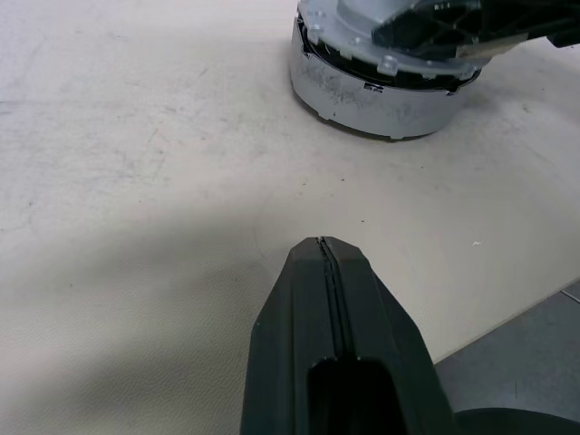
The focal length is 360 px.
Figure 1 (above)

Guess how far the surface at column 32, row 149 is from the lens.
132 millimetres, roughly.
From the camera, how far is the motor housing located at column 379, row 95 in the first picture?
149 millimetres, roughly.
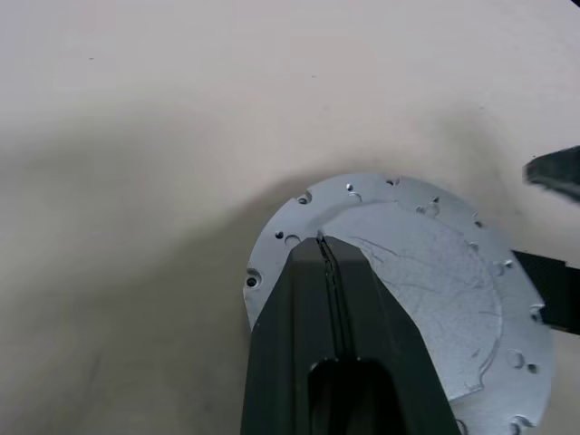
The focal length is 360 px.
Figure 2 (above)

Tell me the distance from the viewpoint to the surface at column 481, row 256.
I'd estimate 111 millimetres.
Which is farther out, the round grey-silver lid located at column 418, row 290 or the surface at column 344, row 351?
The farther one is the round grey-silver lid located at column 418, row 290.
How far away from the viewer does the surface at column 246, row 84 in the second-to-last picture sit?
Roughly 174 millimetres from the viewpoint.
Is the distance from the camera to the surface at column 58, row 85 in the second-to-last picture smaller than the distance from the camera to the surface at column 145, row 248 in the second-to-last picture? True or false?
False
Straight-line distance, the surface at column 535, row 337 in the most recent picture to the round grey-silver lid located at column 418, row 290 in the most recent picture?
Somewhere around 35 millimetres.
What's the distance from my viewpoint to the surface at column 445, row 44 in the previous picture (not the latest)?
Approximately 136 millimetres.
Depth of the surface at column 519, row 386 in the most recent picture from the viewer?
Approximately 92 millimetres.
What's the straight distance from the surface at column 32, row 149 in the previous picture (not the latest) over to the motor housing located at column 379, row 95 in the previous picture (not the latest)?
I get 137 millimetres.
